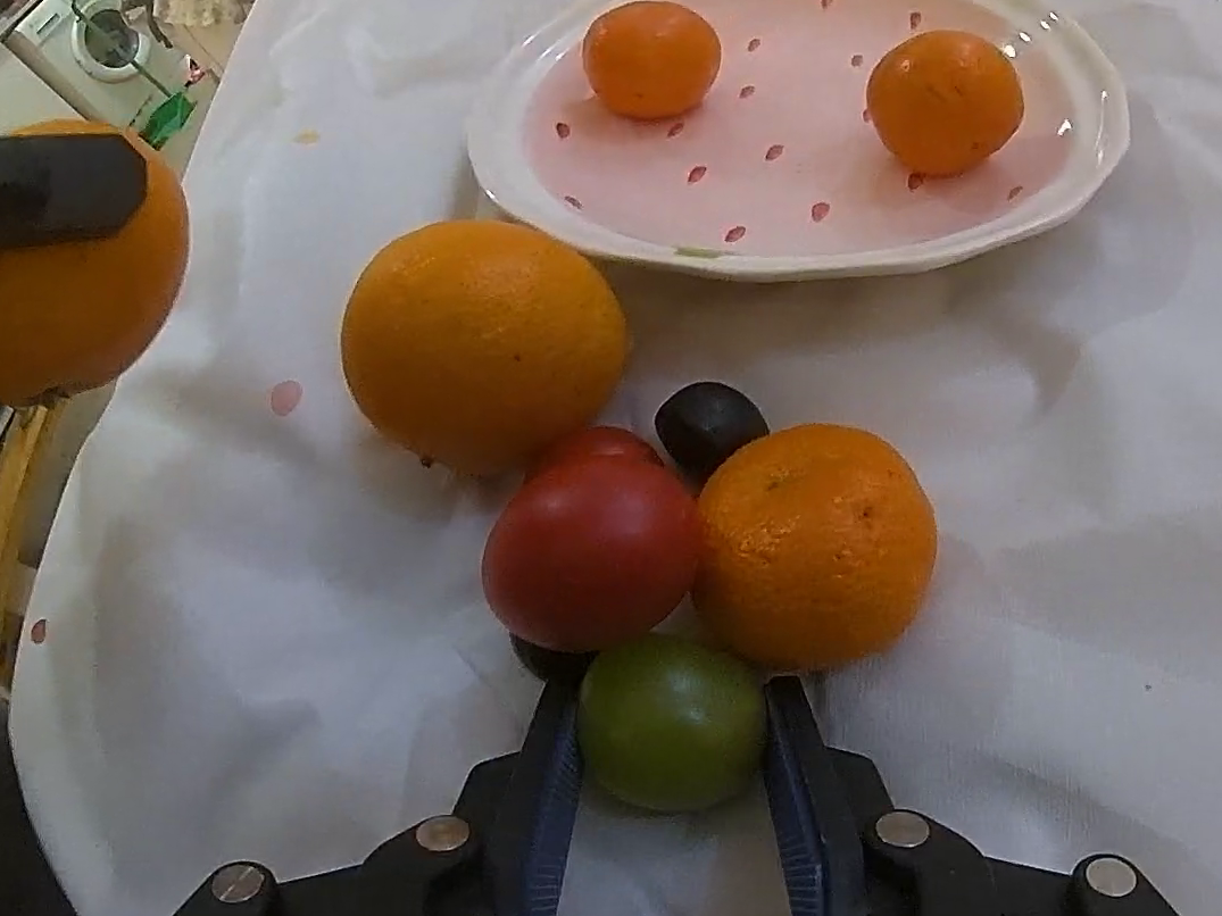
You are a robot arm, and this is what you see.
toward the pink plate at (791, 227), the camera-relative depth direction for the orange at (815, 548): farther
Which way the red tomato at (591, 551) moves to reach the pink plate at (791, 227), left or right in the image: right.
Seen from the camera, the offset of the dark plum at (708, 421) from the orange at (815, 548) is 0.6 in to the left, 1.0 in up and 1.4 in forward.
